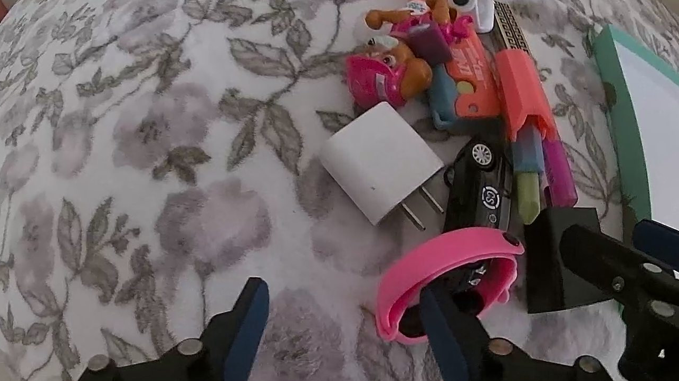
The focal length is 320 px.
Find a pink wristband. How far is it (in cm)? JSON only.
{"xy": [443, 262], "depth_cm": 11.2}
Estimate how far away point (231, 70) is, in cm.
18.6
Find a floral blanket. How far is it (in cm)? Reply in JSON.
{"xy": [132, 135], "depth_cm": 17.3}
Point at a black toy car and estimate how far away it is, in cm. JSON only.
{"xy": [480, 188], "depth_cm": 13.1}
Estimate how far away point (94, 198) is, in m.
0.161
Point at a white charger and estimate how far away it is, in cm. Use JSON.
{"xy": [380, 162], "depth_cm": 14.1}
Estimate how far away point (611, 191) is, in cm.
16.6
